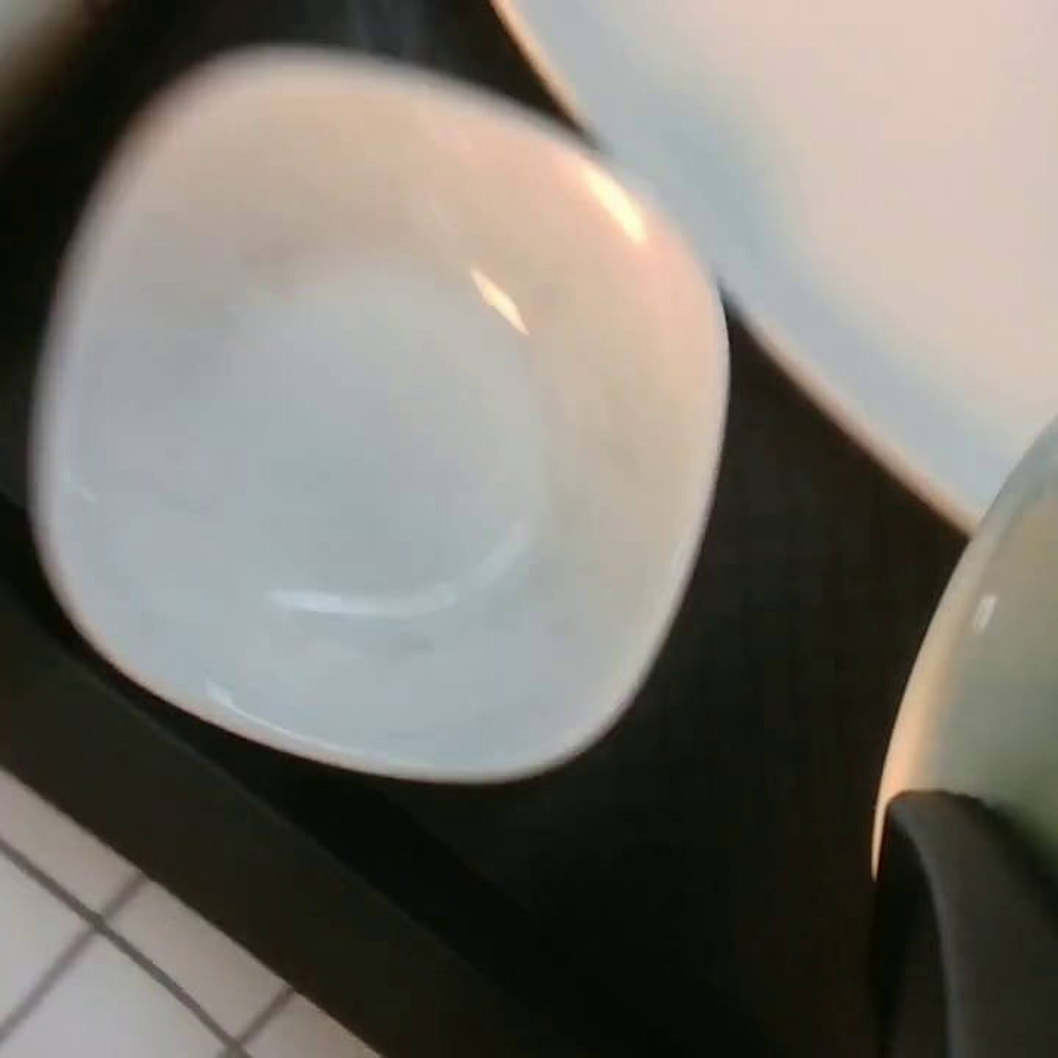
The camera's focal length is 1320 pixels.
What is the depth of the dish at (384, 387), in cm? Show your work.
Physical size ≈ 12.5 cm
Opposite edges: (285, 750), (469, 90)
Apparent size = sqrt((469 - 285)^2 + (750 - 90)^2) = 685 px
Depth = focal length * physical size / apparent size = 1320 * 12.5 / 685 = 24.1 cm
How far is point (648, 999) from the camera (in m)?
0.291
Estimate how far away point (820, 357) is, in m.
0.269
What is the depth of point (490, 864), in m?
0.282
